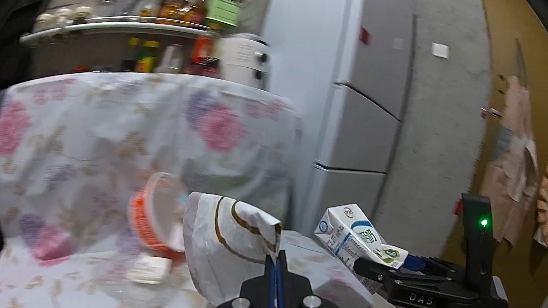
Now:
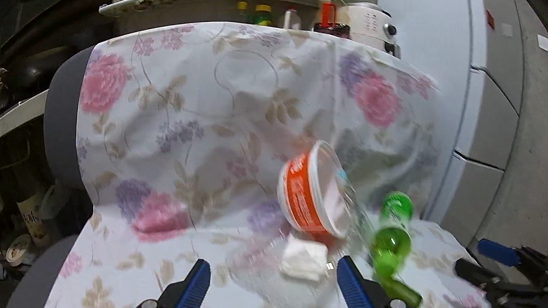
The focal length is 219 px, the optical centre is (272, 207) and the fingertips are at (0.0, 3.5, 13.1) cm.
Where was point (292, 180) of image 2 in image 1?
[136, 207]
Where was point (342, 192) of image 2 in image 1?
[180, 213]
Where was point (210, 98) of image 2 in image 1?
[80, 144]
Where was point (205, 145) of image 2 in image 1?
[77, 184]
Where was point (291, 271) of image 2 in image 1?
[136, 279]
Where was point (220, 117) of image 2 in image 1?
[86, 160]
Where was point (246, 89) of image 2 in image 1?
[105, 134]
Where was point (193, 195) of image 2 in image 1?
[73, 226]
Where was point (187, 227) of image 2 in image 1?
[72, 253]
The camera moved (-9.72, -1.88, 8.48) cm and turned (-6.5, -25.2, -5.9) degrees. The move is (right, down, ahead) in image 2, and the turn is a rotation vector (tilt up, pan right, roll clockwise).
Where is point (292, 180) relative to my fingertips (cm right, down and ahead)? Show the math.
Same point in image 1: (136, 207)
Lens distortion: too large to triangulate
Depth by eye ≈ 29.1 cm
Right of the camera = (x - centre x) · depth / focal length = (292 - 272) · 29.1 / 219 = 2.7 cm
Down from the camera = (y - centre y) · depth / focal length = (180 - 207) · 29.1 / 219 = -3.6 cm
From the fingertips = (right, down, depth) - fingertips = (2.7, -3.6, 29.1) - (0.0, 3.5, 13.1) = (2.7, -7.1, 16.0) cm
Between the fingers? no
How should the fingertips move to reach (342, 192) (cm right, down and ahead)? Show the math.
Same point in image 1: (180, 213)
Lens distortion: too large to triangulate
Depth by eye ≈ 32.9 cm
Right of the camera ≈ 11.0 cm
Down from the camera ≈ -2.4 cm
From the fingertips = (right, down, depth) - fingertips = (11.0, -2.4, 32.9) - (0.0, 3.5, 13.1) = (11.0, -5.9, 19.8) cm
Between the fingers? no
